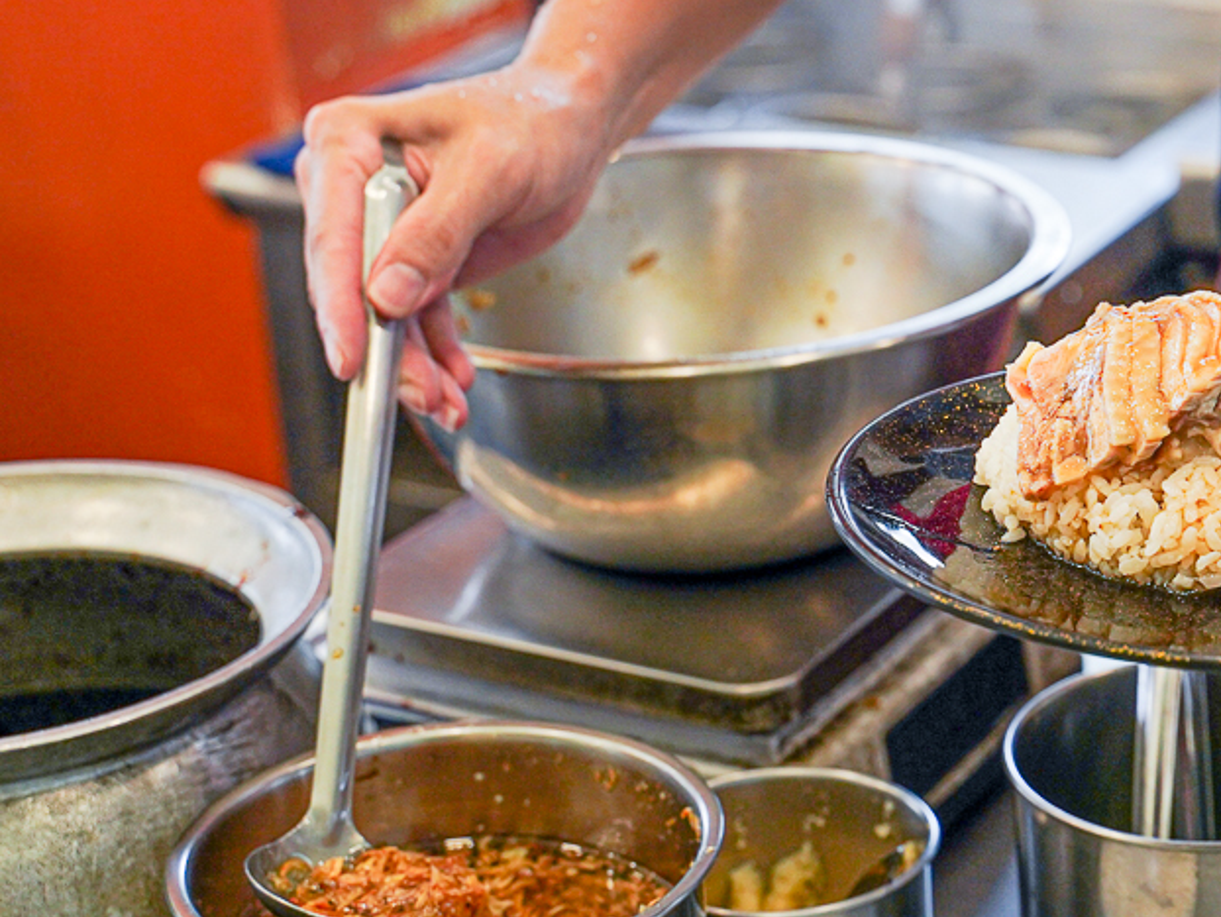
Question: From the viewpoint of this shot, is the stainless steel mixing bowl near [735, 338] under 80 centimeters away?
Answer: No

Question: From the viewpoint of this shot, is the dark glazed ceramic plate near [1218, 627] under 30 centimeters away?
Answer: No

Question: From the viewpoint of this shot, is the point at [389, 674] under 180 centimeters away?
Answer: Yes

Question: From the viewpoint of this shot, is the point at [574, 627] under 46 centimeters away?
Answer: No

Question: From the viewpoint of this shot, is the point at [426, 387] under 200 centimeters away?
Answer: Yes

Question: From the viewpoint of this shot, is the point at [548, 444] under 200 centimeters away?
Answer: Yes

